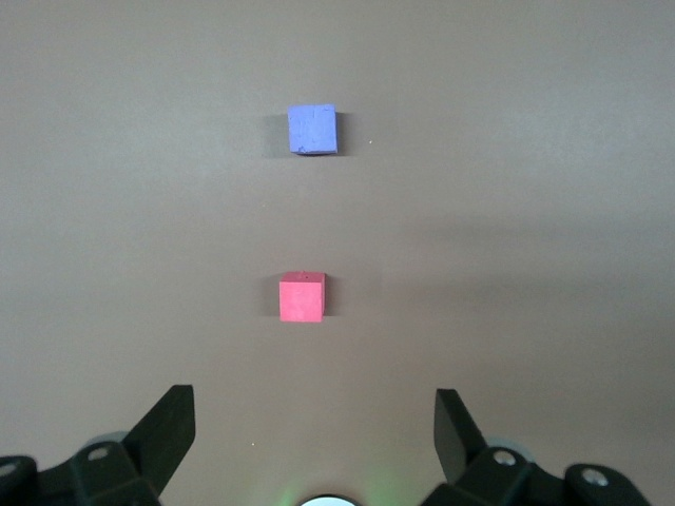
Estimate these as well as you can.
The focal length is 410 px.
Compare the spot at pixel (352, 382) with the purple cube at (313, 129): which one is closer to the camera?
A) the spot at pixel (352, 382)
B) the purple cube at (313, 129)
B
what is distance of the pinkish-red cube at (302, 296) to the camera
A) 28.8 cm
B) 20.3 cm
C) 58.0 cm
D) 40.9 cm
C
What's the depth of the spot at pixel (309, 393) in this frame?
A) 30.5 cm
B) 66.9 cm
B
